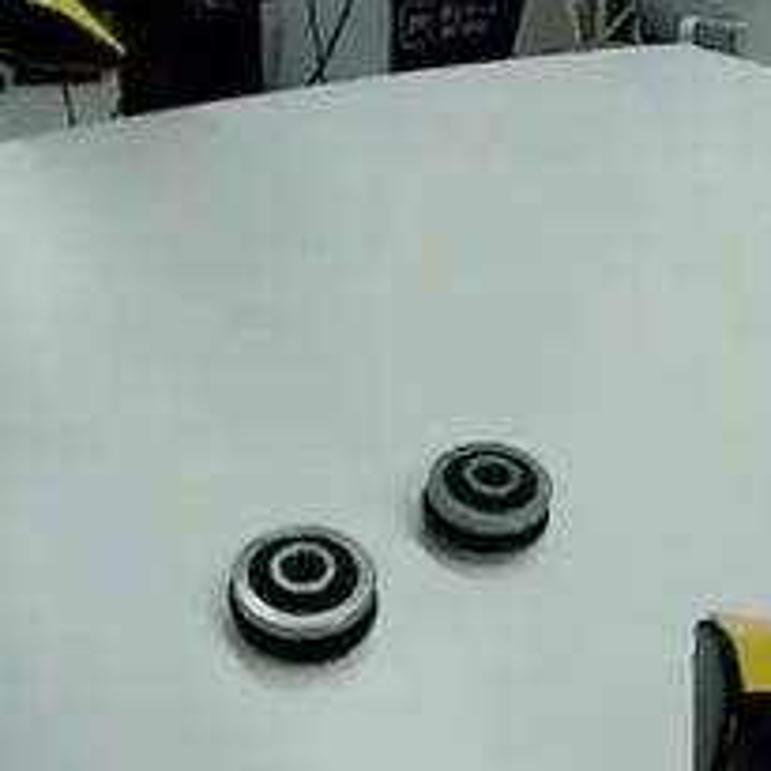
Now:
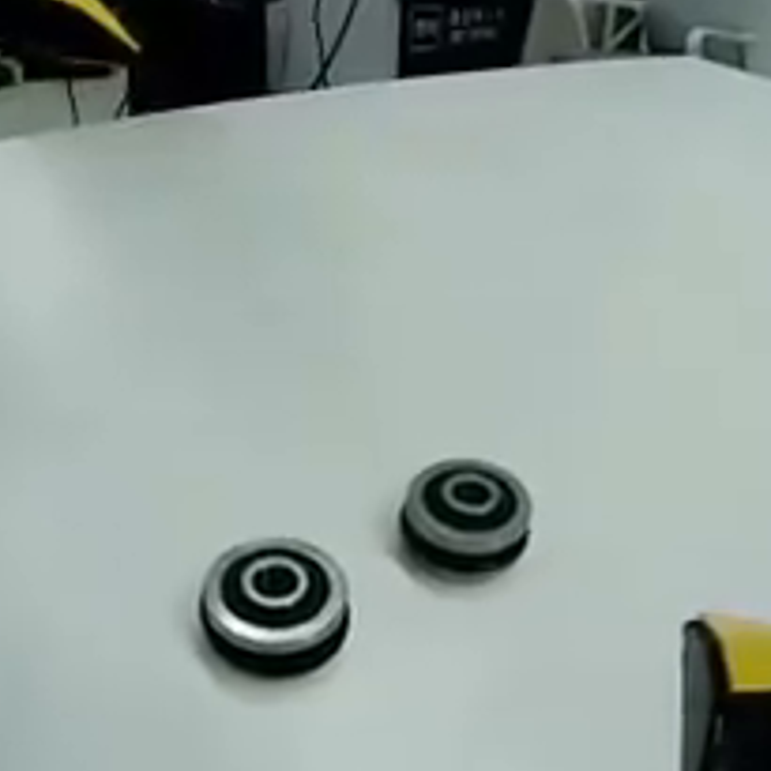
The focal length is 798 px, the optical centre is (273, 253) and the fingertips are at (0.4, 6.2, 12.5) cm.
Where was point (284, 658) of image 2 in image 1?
[312, 643]
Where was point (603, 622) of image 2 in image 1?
[619, 605]
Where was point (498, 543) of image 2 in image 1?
[519, 524]
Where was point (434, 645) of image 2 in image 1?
[458, 627]
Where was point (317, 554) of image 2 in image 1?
[344, 539]
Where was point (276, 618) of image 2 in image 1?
[304, 604]
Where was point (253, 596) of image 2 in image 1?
[282, 582]
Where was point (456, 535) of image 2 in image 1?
[478, 517]
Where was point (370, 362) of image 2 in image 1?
[381, 351]
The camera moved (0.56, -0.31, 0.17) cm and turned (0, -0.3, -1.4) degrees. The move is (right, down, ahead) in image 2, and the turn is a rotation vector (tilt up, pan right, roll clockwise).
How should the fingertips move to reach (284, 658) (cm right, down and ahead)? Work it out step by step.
In image 1: (312, 643)
Lens distortion: too large to triangulate
Depth by eye ≈ 20.0 cm
Right of the camera ≈ 0.3 cm
Down from the camera ≈ 11.2 cm
Offset = (right, down, depth) - fingertips = (0.3, 11.2, 20.0) - (0.4, 6.2, 12.5) = (-0.1, 5.0, 7.5) cm
Would closing now pinch that exact spot? no
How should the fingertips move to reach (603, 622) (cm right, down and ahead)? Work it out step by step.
In image 1: (619, 605)
Lens distortion: too large to triangulate
Depth by eye ≈ 21.8 cm
Right of the camera ≈ 10.5 cm
Down from the camera ≈ 11.7 cm
Offset = (right, down, depth) - fingertips = (10.5, 11.7, 21.8) - (0.4, 6.2, 12.5) = (10.1, 5.5, 9.3) cm
Would closing now pinch that exact spot? no
